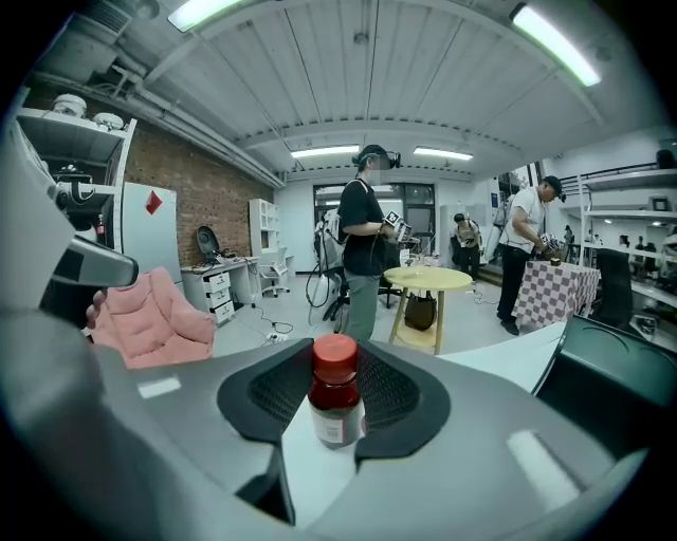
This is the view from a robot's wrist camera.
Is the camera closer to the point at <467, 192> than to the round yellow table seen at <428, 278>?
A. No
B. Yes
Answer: A.
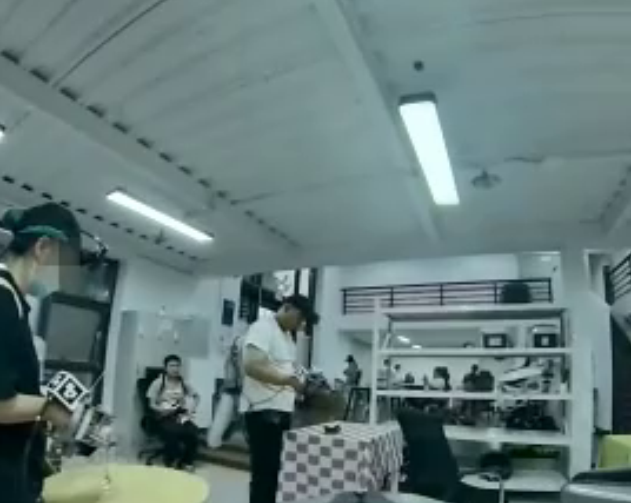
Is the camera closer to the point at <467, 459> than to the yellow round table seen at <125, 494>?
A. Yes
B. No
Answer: B.
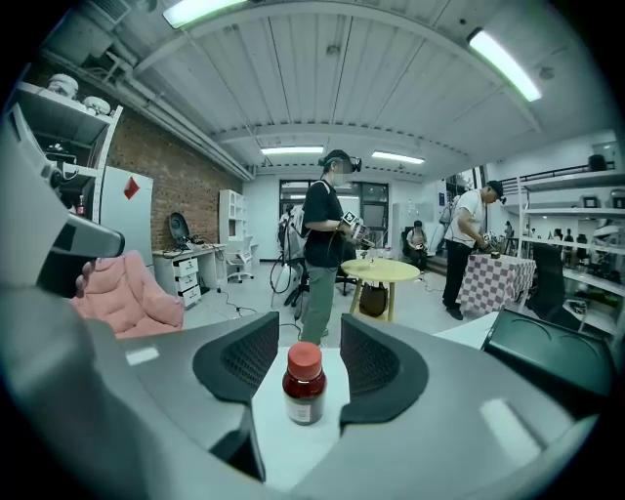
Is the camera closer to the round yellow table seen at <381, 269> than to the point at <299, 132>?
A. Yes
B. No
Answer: A.
